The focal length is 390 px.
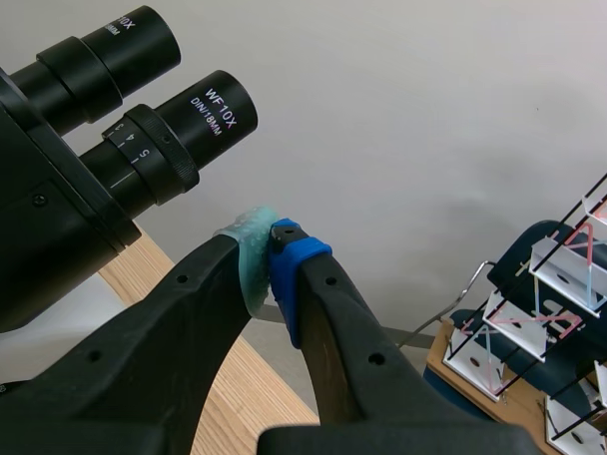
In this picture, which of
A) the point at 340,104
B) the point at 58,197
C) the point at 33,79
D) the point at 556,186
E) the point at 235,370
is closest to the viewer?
the point at 58,197

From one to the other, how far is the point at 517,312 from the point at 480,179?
0.38m

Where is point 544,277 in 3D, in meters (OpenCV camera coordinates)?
(0.506, 0.106, 0.809)

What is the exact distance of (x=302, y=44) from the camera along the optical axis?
913 millimetres

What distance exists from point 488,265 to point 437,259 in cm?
16.3

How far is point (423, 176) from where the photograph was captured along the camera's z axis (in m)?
1.11

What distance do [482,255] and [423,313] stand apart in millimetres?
321

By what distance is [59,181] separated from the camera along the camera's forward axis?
4.70 inches

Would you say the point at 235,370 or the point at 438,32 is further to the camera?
the point at 438,32

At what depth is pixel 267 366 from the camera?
1.599 ft

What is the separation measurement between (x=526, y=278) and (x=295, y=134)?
26.62 inches

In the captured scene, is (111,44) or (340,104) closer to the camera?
(111,44)

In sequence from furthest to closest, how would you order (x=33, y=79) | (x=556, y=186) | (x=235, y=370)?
1. (x=556, y=186)
2. (x=235, y=370)
3. (x=33, y=79)

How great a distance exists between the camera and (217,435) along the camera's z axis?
15.97 inches

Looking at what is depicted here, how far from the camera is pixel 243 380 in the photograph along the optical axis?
46.2 centimetres

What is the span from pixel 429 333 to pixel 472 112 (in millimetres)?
894

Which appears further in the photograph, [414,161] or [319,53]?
[414,161]

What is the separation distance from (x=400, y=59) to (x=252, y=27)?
35.7 centimetres

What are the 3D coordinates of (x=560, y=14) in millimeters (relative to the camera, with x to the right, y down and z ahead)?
(573, -476, 854)

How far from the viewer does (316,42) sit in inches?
35.77

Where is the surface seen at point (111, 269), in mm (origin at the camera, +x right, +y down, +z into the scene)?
(-252, 56, 510)

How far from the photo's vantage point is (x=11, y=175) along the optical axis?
0.11 metres

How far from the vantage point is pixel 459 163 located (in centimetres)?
108.3
